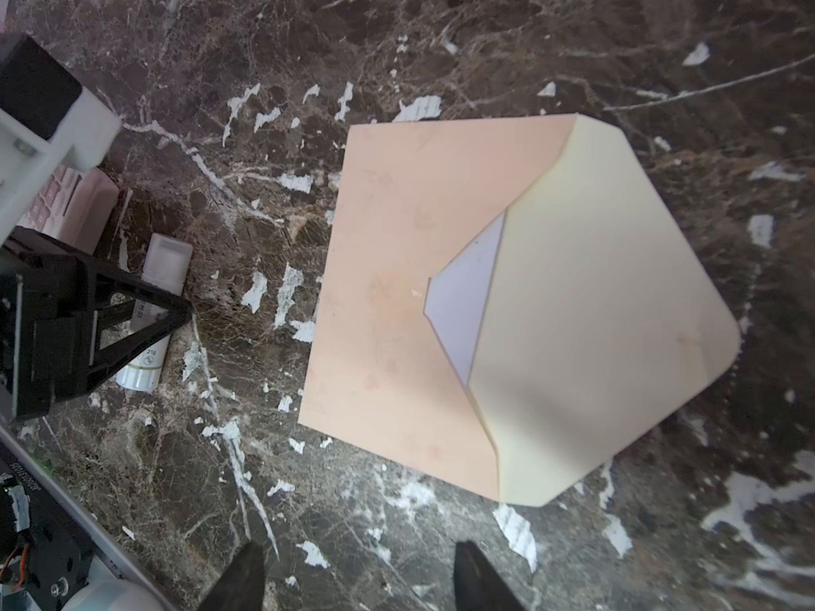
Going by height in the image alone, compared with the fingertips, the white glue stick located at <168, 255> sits higher.
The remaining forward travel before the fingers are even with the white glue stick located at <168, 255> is 181 mm.
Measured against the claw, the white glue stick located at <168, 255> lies left.
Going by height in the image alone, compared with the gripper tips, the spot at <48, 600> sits lower.
